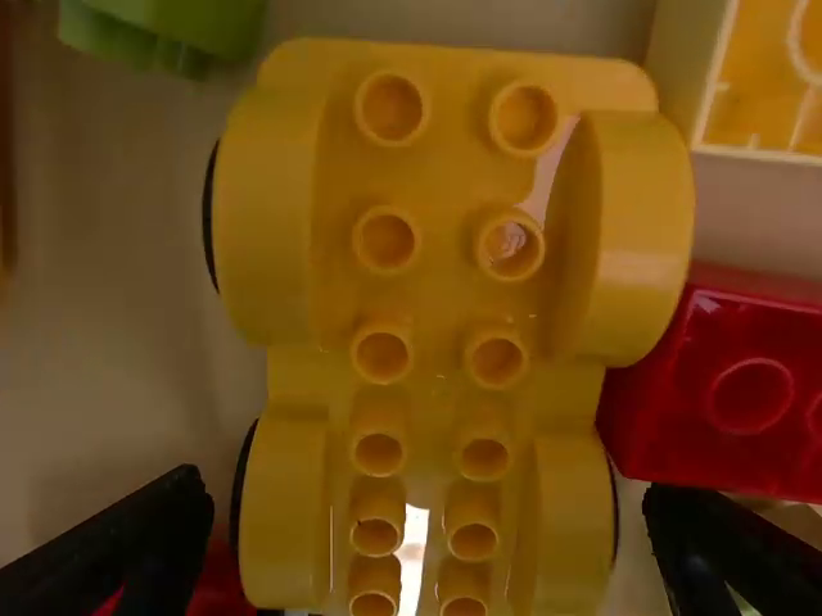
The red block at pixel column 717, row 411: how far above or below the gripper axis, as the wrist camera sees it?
1.0 inches up.
